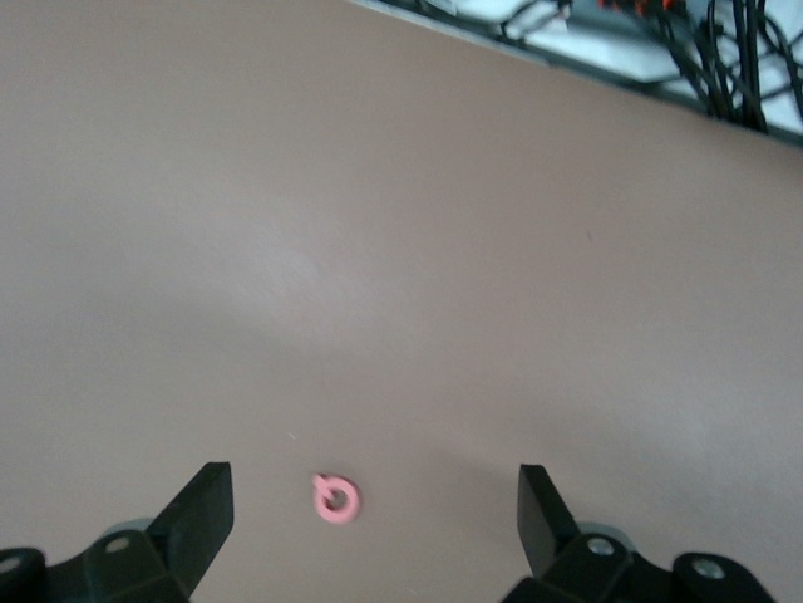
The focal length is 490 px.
Please check if the pink letter's width goes beyond 0.8 inches.
(A) Yes
(B) No
Answer: A
